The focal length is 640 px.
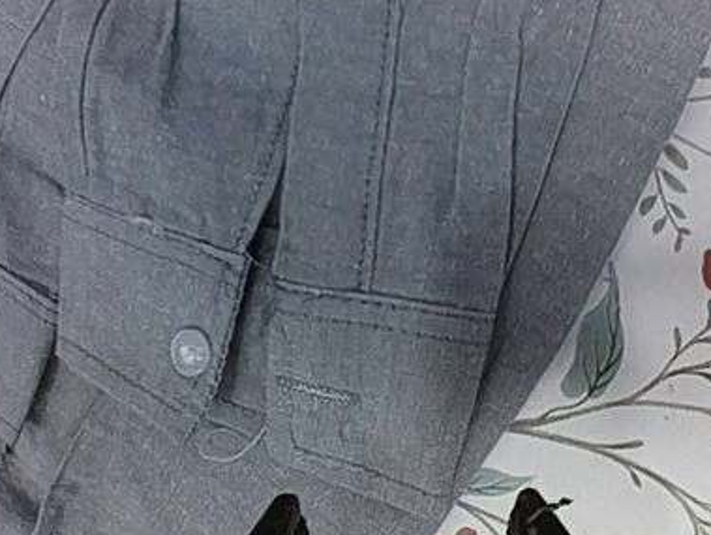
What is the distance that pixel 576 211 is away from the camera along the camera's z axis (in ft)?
0.421

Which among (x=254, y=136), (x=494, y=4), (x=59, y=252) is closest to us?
(x=494, y=4)

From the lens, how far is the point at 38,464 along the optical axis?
7.37 inches

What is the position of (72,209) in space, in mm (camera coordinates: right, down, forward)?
(-77, -14, 162)

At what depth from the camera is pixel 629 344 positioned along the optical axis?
0.137 m

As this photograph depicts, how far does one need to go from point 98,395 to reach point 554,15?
0.159 meters

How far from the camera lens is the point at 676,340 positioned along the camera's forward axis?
134mm

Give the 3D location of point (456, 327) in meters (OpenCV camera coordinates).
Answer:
(0.022, 0.013, 0.136)

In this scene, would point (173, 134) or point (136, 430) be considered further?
point (136, 430)

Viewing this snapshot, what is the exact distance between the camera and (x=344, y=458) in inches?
6.01

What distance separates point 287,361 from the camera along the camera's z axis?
0.492 ft

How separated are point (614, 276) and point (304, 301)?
70mm

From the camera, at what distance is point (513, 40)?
12.5 cm

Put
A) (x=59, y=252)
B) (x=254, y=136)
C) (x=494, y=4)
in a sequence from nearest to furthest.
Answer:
1. (x=494, y=4)
2. (x=254, y=136)
3. (x=59, y=252)

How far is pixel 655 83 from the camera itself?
118mm

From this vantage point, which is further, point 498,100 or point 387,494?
point 387,494

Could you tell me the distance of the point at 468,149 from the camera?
5.17 inches

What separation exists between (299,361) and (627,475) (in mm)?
84

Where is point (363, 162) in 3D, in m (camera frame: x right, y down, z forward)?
(0.002, -0.023, 0.139)

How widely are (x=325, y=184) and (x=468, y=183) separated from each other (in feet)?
0.104

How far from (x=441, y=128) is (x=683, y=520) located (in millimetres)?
113

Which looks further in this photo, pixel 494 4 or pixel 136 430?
pixel 136 430
